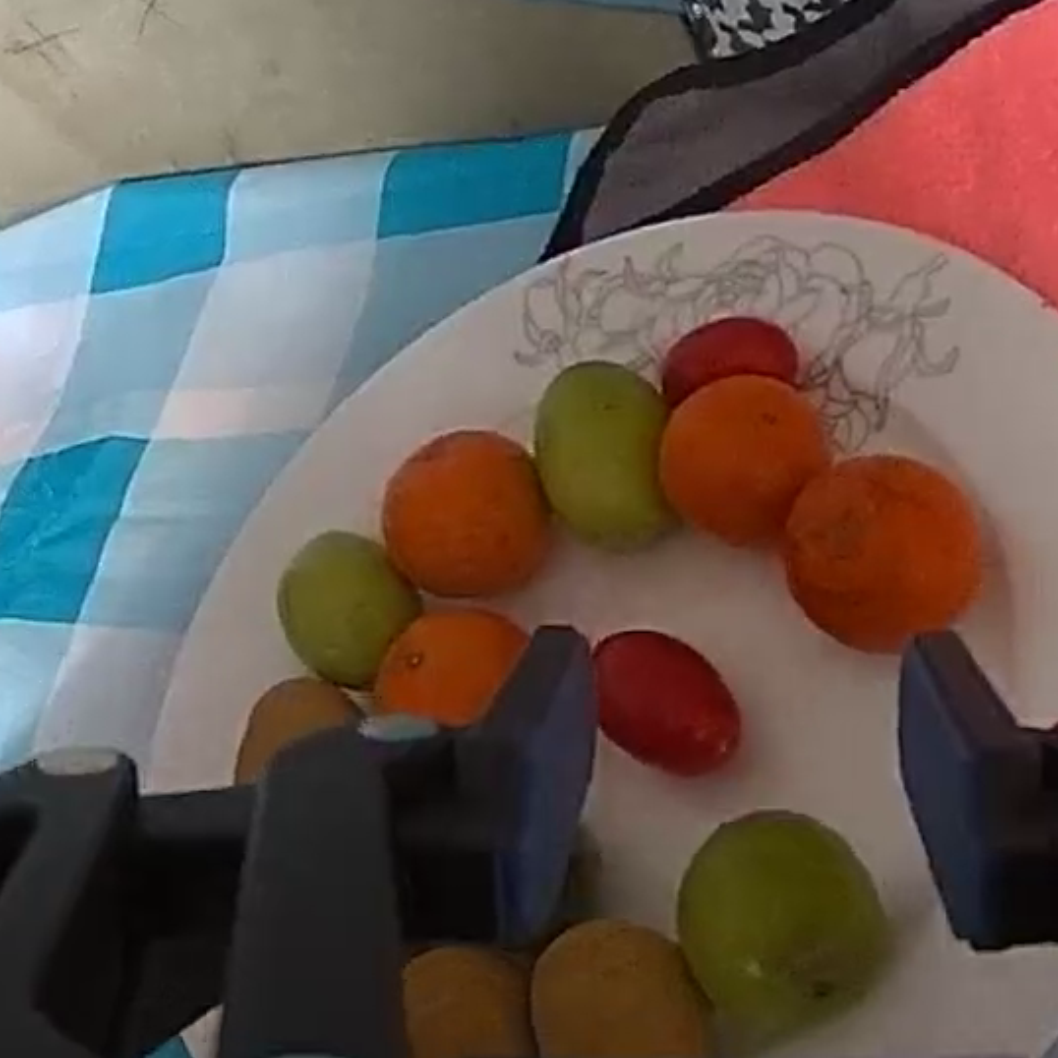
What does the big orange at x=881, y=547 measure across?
about 3.3cm
